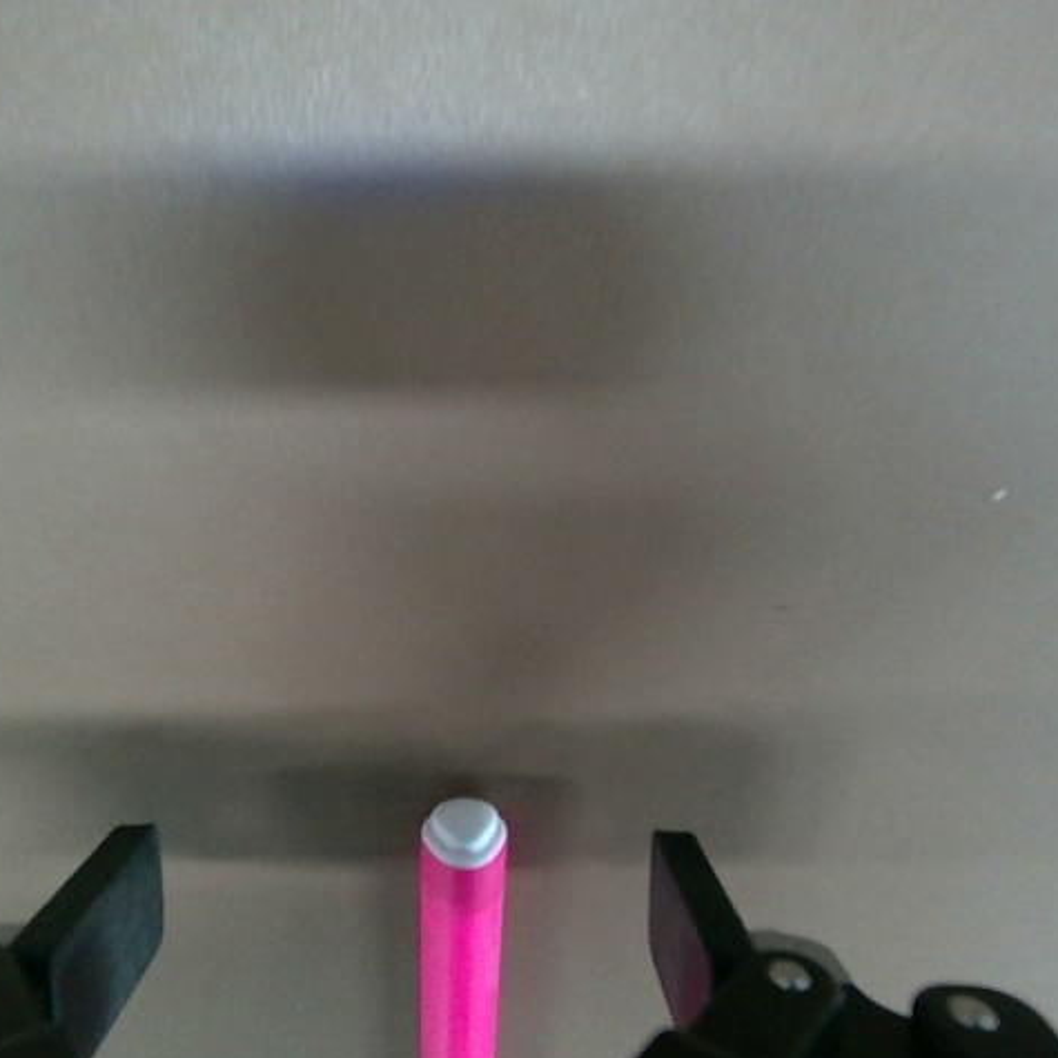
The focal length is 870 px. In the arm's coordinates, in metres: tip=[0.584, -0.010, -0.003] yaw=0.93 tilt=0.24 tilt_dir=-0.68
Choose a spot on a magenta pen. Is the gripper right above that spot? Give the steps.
Magenta pen: pixel (462, 834)
Going straight down, the gripper lands at: (414, 851)
Error right in the image ≈ 0.010 m
Error up in the image ≈ 0.007 m
Image right, in the arm's axes = (cos(yaw), sin(yaw)) = (cos(0.93), sin(0.93)) = (0.598, 0.802)
Image up, in the arm's axes = (-sin(yaw), cos(yaw)) = (-0.802, 0.598)
Move = error right × image right + error up × image up = 0.010 × (0.598, 0.802) + 0.007 × (-0.802, 0.598) = (0.000, 0.012) m
New position = tip + move = (0.584, -0.010) + (0.000, 0.012) = (0.584, 0.002) m
Distance to move = √(0.000² + 0.012²) = 0.012 m
Lined up (within 0.02 m)? 0.012 < 0.02, so yes
